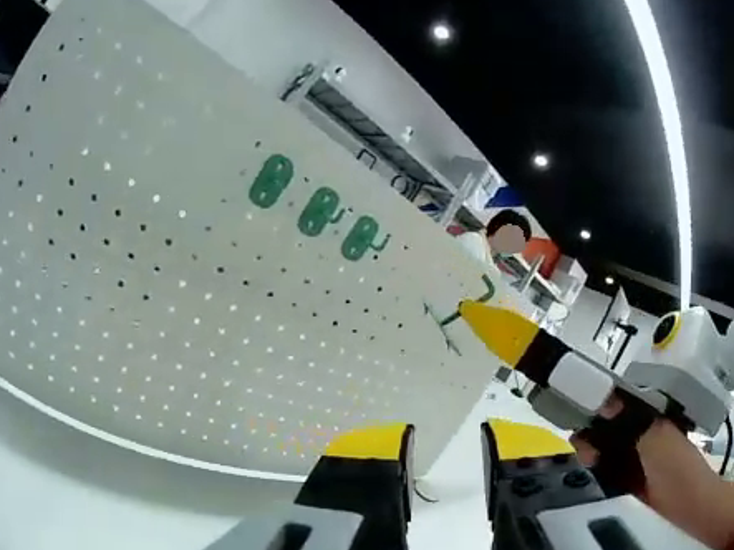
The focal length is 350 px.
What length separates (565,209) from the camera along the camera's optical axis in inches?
157.33

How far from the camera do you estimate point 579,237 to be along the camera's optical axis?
4.51 meters

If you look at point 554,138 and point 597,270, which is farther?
point 597,270

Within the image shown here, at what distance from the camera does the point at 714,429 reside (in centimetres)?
11.5

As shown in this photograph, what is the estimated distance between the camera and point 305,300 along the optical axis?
1.080 ft

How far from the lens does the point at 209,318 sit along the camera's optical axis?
0.29 m

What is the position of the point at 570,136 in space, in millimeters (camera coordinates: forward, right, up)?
(2737, 1892, 1333)

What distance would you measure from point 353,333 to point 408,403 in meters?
0.16

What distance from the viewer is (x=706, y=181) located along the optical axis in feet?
5.97

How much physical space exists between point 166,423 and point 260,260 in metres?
0.20

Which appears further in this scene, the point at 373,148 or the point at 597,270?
the point at 597,270

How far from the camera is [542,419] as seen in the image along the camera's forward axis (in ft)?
5.02

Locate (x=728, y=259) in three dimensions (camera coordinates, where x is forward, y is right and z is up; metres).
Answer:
(2.299, 3.904, 0.119)

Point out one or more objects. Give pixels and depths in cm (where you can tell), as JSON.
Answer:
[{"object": "thin green hook", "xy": [448, 320]}, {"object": "white table", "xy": [52, 516]}, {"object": "white pegboard mounting plate", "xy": [151, 284], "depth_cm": 25.5}]

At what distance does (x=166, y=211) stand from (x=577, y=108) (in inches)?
123.54

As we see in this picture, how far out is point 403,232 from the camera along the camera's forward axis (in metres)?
0.35

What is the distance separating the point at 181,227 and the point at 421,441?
0.45 metres

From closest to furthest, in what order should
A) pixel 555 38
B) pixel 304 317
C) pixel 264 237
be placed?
pixel 264 237 < pixel 304 317 < pixel 555 38
